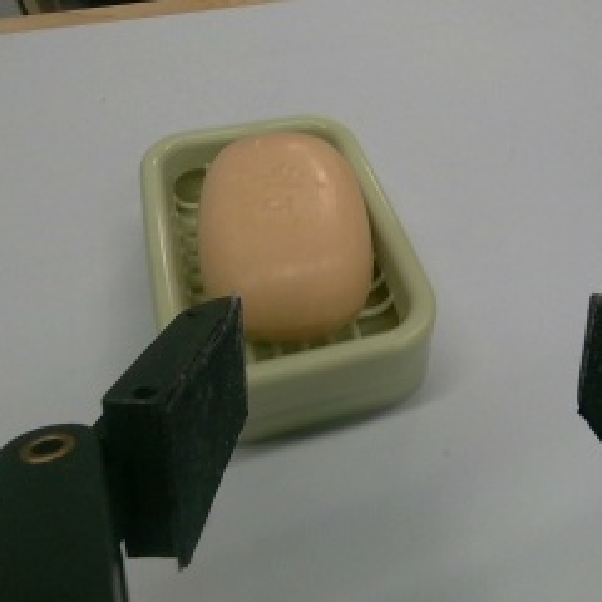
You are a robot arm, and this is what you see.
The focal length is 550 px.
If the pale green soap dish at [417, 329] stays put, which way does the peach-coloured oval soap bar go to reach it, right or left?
right
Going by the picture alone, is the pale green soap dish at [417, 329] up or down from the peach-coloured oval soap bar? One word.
down
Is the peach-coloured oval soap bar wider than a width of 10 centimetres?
no
